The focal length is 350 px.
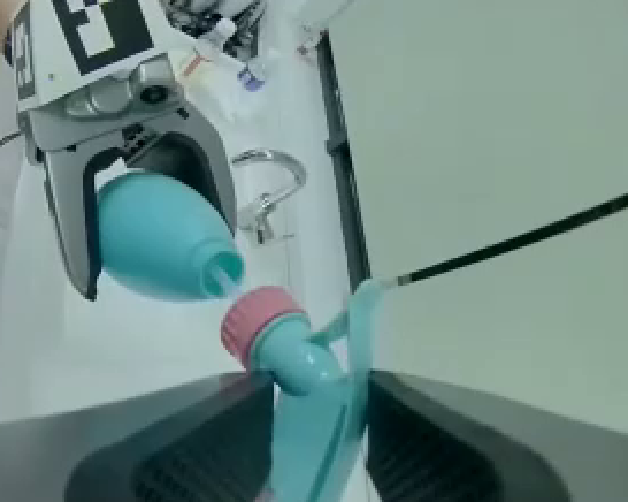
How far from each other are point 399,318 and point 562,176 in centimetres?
82.5

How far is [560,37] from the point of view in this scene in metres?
0.999

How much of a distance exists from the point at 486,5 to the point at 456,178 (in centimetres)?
84.3

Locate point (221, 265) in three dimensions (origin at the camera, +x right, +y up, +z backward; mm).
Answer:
(-46, -8, -173)

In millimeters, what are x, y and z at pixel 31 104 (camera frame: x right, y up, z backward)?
(-162, 78, -154)

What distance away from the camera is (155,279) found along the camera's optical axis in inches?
7.09

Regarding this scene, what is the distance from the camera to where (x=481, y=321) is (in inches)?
45.78

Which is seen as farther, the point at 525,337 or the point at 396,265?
the point at 396,265

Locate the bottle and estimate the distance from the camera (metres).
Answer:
[166, 233], 0.176 metres

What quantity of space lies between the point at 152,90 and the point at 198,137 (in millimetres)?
51

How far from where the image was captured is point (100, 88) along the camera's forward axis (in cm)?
17.5

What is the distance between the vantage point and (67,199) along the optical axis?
0.183 metres

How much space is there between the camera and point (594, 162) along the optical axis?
0.921m

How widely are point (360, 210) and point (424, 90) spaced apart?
647 millimetres

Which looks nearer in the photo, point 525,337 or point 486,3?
point 525,337

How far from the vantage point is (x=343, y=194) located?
1757mm

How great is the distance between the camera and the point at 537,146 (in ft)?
3.509

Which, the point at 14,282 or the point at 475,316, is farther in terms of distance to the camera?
the point at 475,316
